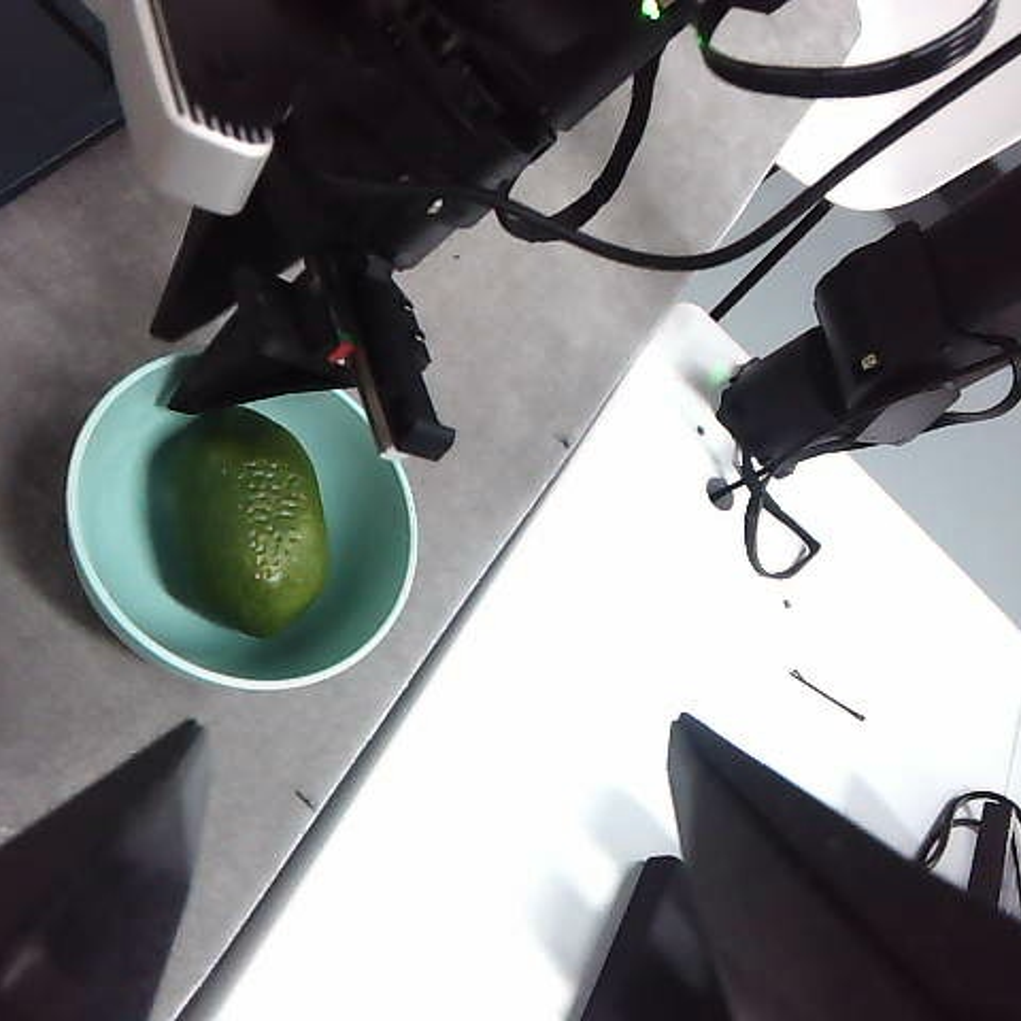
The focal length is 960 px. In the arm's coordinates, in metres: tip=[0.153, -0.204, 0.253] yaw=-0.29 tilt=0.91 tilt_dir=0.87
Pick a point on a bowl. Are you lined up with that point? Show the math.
Bowl: at (120, 551)
Spot straight below the gripper: (111, 893)
Offset right in the image: about -0.015 m
Offset up in the image: about 0.110 m
Image right, in the arm's axes = (cos(yaw), sin(yaw)) = (cos(-0.29), sin(-0.29)) = (0.958, -0.286)
Image up, in the arm's axes = (-sin(yaw), cos(yaw)) = (0.286, 0.958)
Move = offset right * image right + offset up * image up = -0.015 * (0.958, -0.286) + 0.110 * (0.286, 0.958) = (0.017, 0.110) m
Target = tip + move = (0.153, -0.204) + (0.017, 0.110) = (0.170, -0.094) m
Length of the move = sqrt(0.017^2 + 0.110^2) = 0.111 m
Lined up (within 0.02 m)? 0.111 >= 0.02, so no
